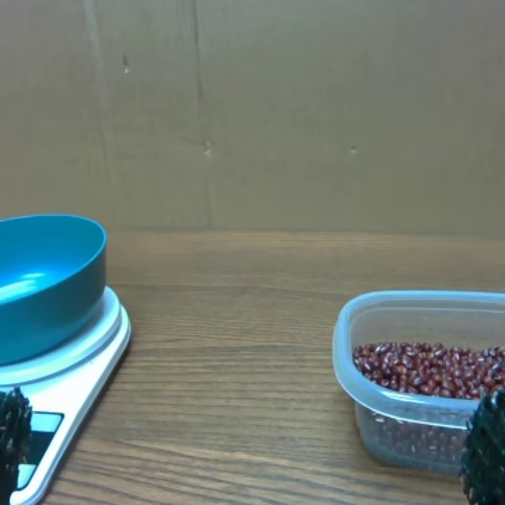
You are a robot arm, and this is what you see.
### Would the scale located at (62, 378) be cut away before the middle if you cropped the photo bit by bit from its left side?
yes

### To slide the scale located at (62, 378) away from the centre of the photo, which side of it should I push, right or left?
right

